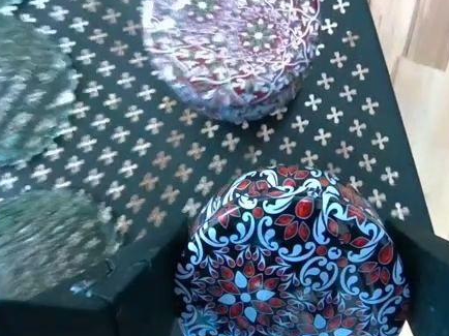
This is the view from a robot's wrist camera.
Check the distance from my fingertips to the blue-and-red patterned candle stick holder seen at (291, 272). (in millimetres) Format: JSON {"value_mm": 29}
